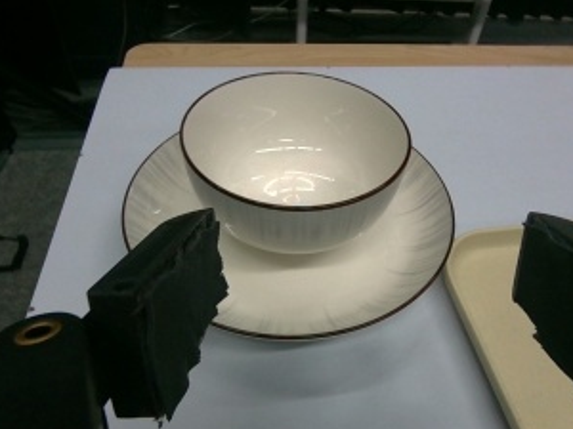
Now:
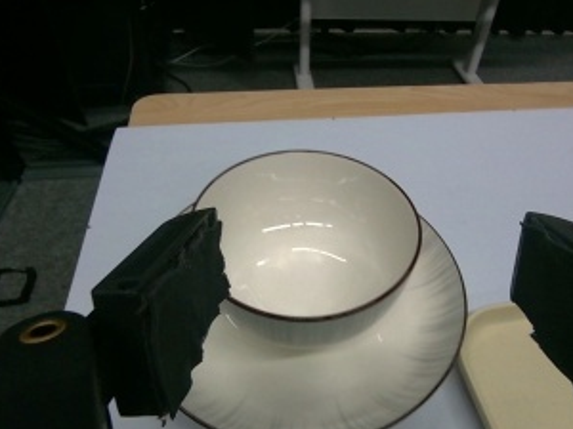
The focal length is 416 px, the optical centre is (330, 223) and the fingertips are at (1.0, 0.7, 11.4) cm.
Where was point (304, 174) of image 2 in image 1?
[296, 97]
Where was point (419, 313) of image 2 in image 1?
[407, 235]
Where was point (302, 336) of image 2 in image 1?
[291, 229]
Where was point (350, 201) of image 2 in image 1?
[341, 123]
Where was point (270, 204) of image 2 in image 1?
[262, 128]
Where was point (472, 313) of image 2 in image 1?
[460, 235]
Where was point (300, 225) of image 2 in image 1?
[292, 149]
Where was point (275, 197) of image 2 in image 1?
[267, 121]
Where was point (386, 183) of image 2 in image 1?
[377, 103]
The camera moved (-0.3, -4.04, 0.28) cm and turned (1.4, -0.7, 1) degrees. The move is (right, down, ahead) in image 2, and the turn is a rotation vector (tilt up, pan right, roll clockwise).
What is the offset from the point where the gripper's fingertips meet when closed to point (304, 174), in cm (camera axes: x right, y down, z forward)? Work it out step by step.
Same point in image 1: (296, 97)
Lens distortion: small
Corrected for the turn = (296, 97) rotated by (-1.4, 0.7, -1) degrees = (299, 109)
Parallax in y = 109 - 174 = -65 px
Pixels from centre = 109 - 223 = -114 px
Depth = (focal length · move down - pixels from centre · move ahead) / parallax = (416 · (-4.04) - (-114) · 0.28) / (-65) = (-1680.64 - (-31.92)) / (-65) = -1648.72 / (-65) = 25.4 cm
Right of the camera = (x - centre x) · depth / focal length = (304 - 330) · 25.4 / 416 = -1.6 cm
Down from the camera = (y - centre y) · depth / focal length = (174 - 223) · 25.4 / 416 = -3.0 cm
From the fingertips = (right, down, depth) - fingertips = (-1.6, -3.0, 25.4) - (1.0, 0.7, 11.4) = (-2.6, -3.7, 14.0) cm
Between the fingers? no
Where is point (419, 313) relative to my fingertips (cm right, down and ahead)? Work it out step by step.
Same point in image 1: (407, 235)
Lens distortion: small
Corrected for the turn = (407, 235) rotated by (-1.4, 0.7, -1) degrees = (413, 244)
Parallax in y = 244 - 313 = -69 px
Pixels from centre = 244 - 223 = 21 px
Depth = (focal length · move down - pixels from centre · move ahead) / parallax = (416 · (-4.04) - 21 · 0.28) / (-69) = (-1680.64 - 5.88) / (-69) = -1686.52 / (-69) = 24.4 cm
Right of the camera = (x - centre x) · depth / focal length = (419 - 330) · 24.4 / 416 = 5.2 cm
Down from the camera = (y - centre y) · depth / focal length = (313 - 223) · 24.4 / 416 = 5.3 cm
From the fingertips = (right, down, depth) - fingertips = (5.2, 5.3, 24.4) - (1.0, 0.7, 11.4) = (4.2, 4.6, 13.0) cm
Between the fingers? no
